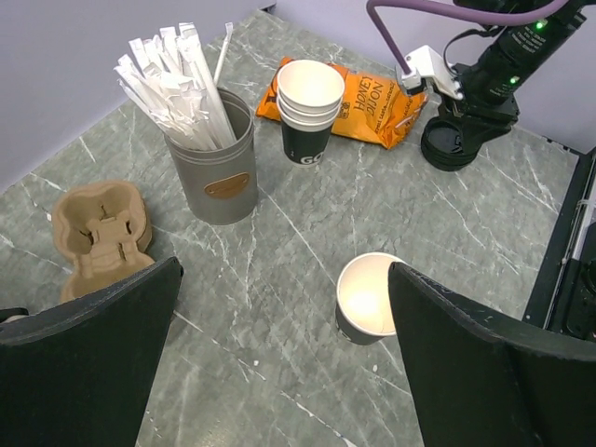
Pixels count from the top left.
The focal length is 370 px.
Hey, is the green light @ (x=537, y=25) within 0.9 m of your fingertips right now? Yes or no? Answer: Yes
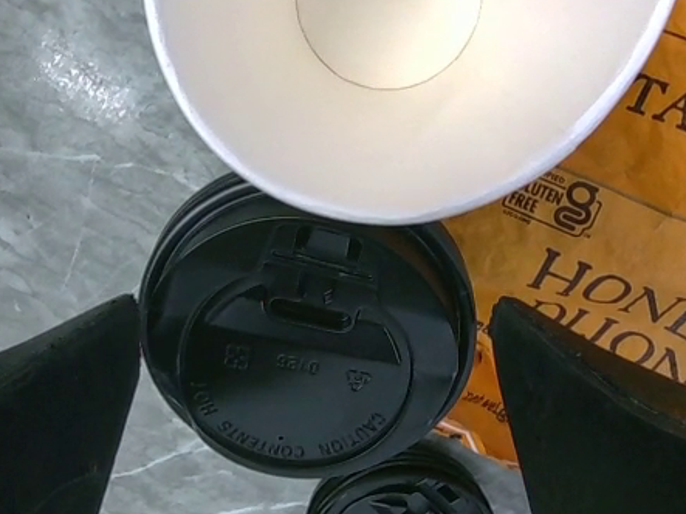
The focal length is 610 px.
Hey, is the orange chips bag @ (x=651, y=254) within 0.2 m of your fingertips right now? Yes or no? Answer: Yes
